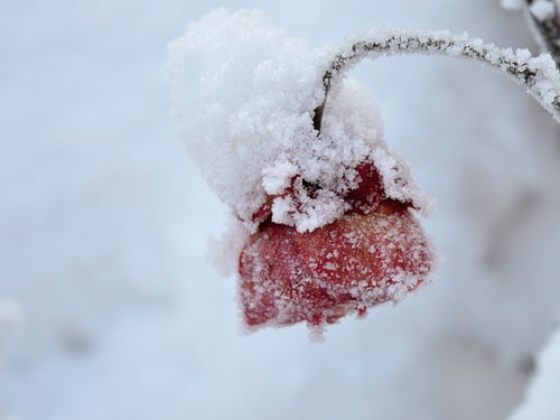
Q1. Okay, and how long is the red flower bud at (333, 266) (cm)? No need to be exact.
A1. Best guess, 3 centimeters.

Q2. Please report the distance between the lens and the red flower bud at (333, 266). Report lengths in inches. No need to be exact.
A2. It's about 7 inches away.

